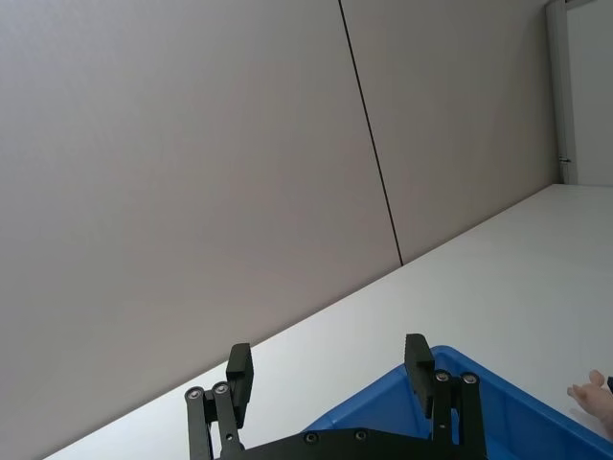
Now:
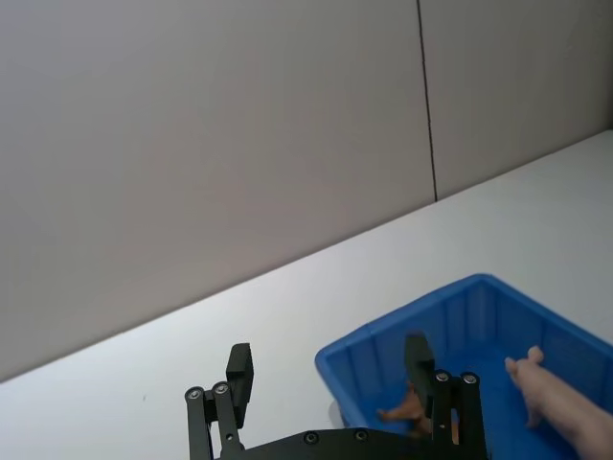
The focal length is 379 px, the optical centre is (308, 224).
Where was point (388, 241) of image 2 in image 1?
[355, 312]
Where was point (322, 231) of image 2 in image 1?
[289, 307]
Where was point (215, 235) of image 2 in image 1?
[178, 322]
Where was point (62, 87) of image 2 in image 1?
[18, 191]
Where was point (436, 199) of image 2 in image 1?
[402, 263]
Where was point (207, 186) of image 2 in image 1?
[168, 273]
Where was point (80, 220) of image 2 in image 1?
[35, 321]
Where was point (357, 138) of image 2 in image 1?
[316, 213]
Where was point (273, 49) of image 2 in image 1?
[227, 139]
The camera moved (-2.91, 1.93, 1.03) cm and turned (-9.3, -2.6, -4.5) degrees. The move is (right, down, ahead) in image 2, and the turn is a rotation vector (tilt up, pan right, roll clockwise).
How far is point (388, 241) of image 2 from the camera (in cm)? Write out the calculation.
In image 1: (355, 312)
Lens distortion: small
With the camera's turn undone = (355, 312) rotated by (9.3, 2.6, 4.5) degrees = (367, 253)
Disparity in x = 367 − 388 = -21 px
Pixels from centre = 367 − 308 = 59 px
Depth = (focal length × move right − pixels from centre × move ahead) / disparity = (379 × (-2.91) − 59 × 1.03) / (-21) = (-1102.89 − 60.77) / (-21) = -1163.66 / (-21) = 55.4 cm
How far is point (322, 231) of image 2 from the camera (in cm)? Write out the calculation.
In image 1: (289, 307)
Lens distortion: small
With the camera's turn undone = (289, 307) rotated by (9.3, 2.6, 4.5) degrees = (303, 243)
Disparity in x = 303 − 322 = -19 px
Pixels from centre = 303 − 308 = -5 px
Depth = (focal length × move right − pixels from centre × move ahead) / disparity = (379 × (-2.91) − (-5) × 1.03) / (-19) = (-1102.89 − (-5.15)) / (-19) = -1097.74 / (-19) = 57.8 cm
